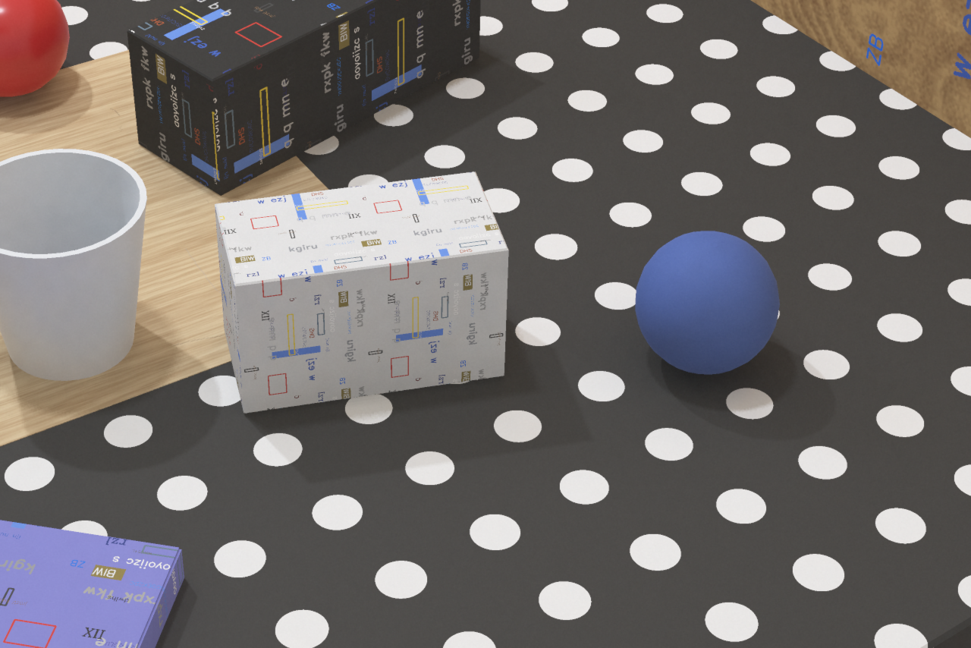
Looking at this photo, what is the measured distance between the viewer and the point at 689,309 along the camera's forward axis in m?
0.92

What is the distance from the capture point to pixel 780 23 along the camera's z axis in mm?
1215

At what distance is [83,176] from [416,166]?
203 millimetres

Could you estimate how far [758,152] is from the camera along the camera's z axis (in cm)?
110.9

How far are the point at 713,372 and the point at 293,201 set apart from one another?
0.21 meters

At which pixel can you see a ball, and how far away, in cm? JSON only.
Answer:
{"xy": [707, 302], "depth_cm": 91.9}

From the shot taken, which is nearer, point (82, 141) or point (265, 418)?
point (265, 418)

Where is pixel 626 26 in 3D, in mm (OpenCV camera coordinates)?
(83, -175, 1208)

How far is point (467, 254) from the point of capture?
0.91 meters

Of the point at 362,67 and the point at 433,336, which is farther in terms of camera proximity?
the point at 362,67

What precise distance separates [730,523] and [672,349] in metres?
0.09

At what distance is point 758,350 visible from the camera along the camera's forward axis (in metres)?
0.94

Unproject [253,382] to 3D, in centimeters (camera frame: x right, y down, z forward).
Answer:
(-10.4, 2.6, 92.4)

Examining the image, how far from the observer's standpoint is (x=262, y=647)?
32.51 inches

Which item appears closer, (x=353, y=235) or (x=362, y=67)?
(x=353, y=235)

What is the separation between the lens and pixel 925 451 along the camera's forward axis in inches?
36.43

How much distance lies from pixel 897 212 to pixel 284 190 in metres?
0.32

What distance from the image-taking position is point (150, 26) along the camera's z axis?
3.476ft
